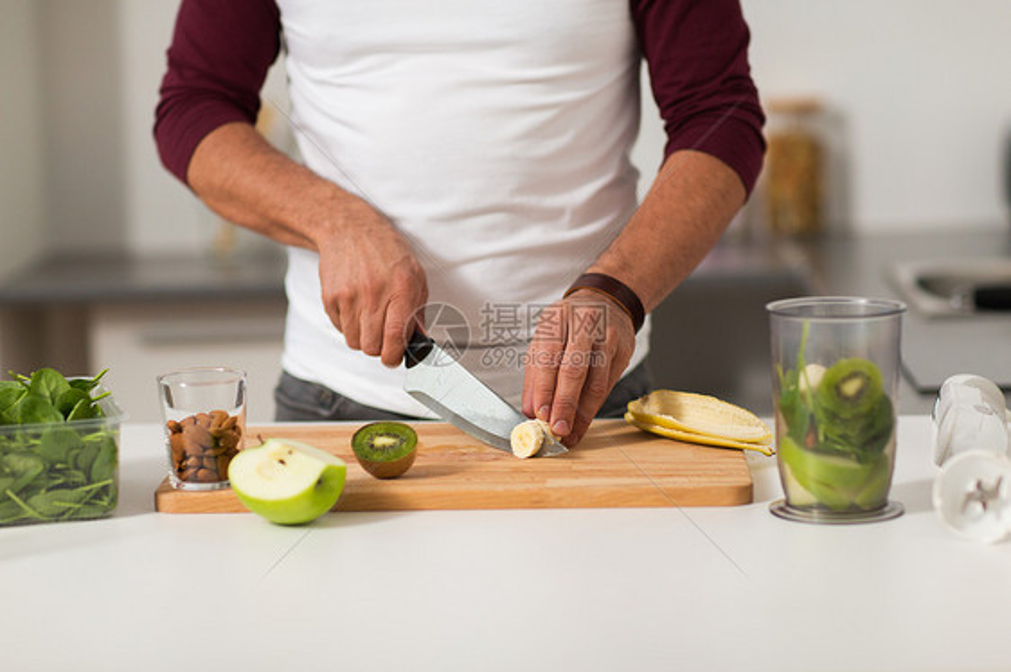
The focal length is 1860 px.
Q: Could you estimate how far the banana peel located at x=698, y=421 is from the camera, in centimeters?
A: 134.8 centimeters
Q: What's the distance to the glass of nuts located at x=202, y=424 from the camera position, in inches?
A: 49.3 inches
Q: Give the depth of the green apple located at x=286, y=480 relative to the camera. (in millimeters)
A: 1204 millimeters
